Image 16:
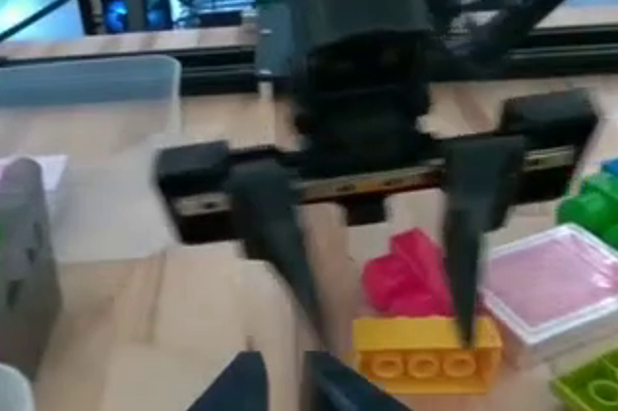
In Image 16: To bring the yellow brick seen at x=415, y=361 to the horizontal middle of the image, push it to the left.
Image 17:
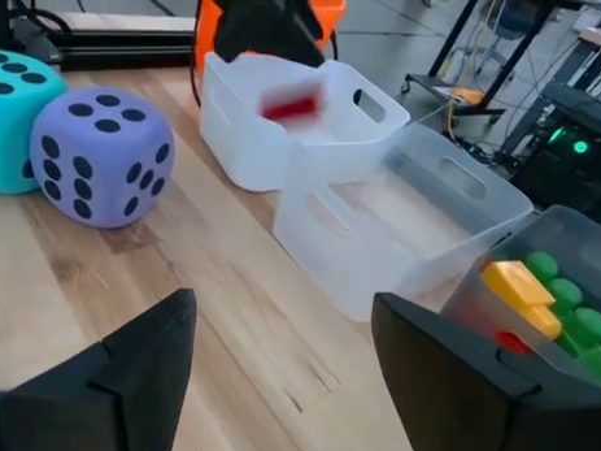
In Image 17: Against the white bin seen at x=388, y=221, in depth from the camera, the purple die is closer.
